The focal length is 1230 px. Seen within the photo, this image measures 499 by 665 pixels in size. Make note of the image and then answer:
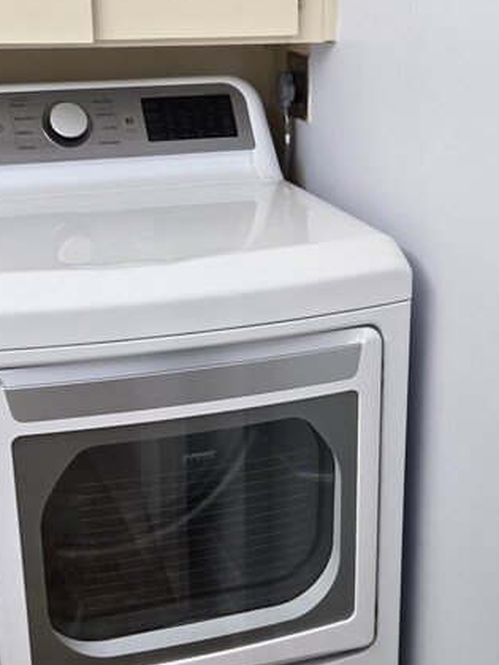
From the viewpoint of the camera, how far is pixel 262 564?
1.87 metres

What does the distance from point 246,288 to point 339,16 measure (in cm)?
64

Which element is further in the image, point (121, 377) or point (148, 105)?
point (148, 105)

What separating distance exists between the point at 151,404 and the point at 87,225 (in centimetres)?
37

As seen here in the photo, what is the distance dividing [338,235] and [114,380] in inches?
16.6

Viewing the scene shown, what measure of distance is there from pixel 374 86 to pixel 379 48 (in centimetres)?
6

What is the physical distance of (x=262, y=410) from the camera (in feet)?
5.76

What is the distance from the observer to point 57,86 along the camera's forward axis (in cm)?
214

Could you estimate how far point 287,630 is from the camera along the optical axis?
1874mm

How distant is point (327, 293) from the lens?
5.69 feet

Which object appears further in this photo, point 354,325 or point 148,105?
point 148,105

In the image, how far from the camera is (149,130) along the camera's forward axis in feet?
7.15

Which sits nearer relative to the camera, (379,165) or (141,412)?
(141,412)

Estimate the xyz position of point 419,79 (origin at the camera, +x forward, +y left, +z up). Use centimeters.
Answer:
(181, -25, 37)

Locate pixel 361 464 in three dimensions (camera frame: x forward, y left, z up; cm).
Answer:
(185, -17, -20)

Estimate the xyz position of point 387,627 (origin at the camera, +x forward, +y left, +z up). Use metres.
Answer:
(1.95, -0.22, -0.48)

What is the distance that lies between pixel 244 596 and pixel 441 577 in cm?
31

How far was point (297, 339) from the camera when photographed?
5.73 feet

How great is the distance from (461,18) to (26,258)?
670 mm

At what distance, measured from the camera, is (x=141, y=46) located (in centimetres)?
230

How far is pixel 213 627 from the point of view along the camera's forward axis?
1841mm
